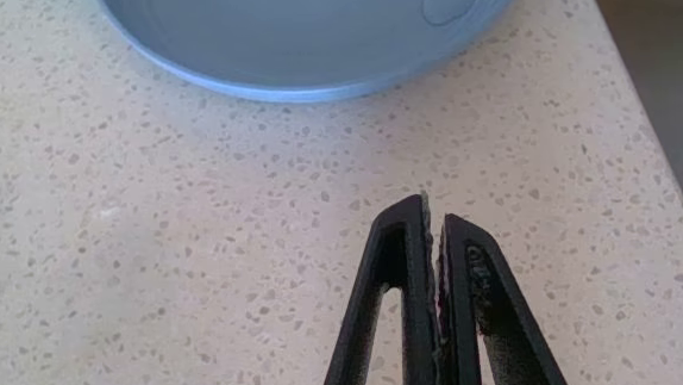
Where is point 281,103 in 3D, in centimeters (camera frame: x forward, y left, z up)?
(34.0, 2.5, 3.8)

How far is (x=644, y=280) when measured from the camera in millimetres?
282

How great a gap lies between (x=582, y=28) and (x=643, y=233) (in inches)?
4.17

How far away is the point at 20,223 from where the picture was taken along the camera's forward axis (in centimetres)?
31.8

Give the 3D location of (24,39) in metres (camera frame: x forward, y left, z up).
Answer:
(0.375, 0.149, 0.072)

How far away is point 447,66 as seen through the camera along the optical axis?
34.4 centimetres

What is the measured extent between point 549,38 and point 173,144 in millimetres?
171

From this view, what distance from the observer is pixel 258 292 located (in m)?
0.29

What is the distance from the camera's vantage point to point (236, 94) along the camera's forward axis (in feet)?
1.13

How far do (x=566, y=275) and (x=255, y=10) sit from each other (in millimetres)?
193

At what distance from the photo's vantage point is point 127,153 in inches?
13.07

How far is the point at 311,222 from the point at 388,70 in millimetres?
68

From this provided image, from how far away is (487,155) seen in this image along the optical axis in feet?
1.04

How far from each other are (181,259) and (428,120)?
0.12m

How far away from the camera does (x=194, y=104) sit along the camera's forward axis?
344mm

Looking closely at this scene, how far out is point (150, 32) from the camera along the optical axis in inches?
13.92

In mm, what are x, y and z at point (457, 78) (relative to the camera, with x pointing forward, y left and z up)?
(339, -51, 49)
